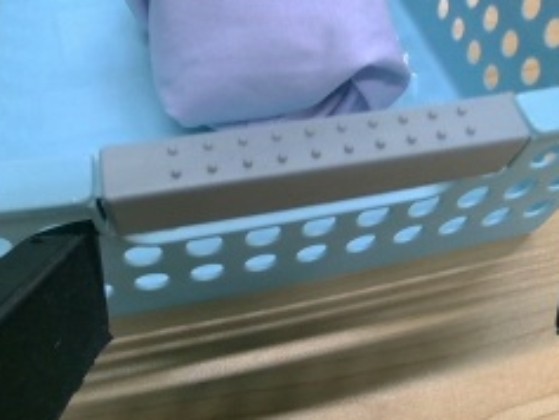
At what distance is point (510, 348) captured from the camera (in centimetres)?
15.8

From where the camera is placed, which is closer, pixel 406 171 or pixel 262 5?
pixel 406 171

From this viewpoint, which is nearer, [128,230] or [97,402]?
[128,230]

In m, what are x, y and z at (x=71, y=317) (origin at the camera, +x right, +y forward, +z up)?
(-0.031, 0.077, -0.016)

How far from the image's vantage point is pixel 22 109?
197 mm

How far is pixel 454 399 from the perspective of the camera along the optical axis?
5.83 inches

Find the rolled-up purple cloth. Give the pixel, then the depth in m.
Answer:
[262, 22], 0.153 m

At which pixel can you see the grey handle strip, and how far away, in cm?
(310, 159), 8.8 cm

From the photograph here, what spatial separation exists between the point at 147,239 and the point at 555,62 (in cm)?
14.0

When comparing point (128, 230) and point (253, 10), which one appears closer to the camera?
point (128, 230)

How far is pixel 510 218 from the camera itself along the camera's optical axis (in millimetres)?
163

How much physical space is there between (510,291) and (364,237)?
0.057 m

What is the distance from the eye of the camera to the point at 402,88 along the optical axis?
0.588ft

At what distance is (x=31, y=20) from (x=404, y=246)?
0.192 m

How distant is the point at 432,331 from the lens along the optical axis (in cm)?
15.9

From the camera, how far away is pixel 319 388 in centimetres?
14.8

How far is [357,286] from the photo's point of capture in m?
0.166

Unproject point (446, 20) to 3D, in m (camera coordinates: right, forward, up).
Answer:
(0.071, 0.217, 0.081)
